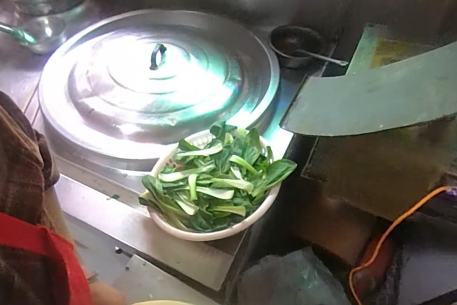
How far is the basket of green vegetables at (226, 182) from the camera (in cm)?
67.1
